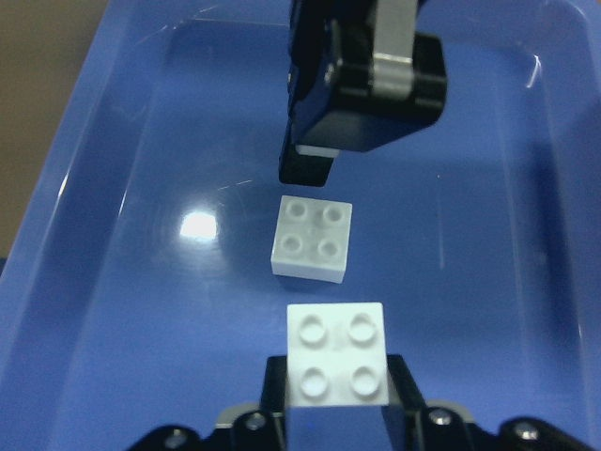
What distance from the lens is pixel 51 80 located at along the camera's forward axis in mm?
246

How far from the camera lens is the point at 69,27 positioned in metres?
0.261

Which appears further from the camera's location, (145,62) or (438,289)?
(145,62)

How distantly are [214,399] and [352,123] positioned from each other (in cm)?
13.2

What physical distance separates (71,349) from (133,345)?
26mm

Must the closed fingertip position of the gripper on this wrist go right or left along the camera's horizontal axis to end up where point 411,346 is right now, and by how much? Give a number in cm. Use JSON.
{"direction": "right", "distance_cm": 3.6}

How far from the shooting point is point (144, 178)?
220mm

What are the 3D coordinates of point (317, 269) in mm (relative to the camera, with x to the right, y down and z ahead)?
(6, 18, 182)

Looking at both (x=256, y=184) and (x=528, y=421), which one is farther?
(x=256, y=184)

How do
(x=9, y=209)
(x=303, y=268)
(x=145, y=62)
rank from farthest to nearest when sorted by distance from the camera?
(x=145, y=62) → (x=9, y=209) → (x=303, y=268)

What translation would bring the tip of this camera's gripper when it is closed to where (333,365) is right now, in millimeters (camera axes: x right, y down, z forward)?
(-2, -14, -23)

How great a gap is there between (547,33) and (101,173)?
248mm

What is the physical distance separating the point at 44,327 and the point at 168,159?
96 mm

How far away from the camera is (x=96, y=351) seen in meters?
0.188

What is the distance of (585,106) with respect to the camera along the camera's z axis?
215 mm

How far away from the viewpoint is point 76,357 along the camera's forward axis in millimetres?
186

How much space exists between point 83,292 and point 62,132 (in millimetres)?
73

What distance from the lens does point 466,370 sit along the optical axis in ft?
0.608

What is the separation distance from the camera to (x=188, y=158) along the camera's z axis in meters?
0.225

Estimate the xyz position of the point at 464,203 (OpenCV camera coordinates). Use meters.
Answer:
(0.080, -0.011, 0.216)

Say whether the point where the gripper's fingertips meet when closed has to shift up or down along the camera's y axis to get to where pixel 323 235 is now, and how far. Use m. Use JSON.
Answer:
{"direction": "up", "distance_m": 0.053}

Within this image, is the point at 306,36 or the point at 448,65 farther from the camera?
the point at 448,65

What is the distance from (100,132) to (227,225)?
0.074 meters

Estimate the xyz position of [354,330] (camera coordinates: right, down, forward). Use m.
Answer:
(0.017, 0.034, 0.140)

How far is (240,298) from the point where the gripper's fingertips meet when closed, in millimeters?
59

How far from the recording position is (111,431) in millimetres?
175

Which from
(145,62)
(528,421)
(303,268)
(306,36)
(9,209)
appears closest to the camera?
(528,421)
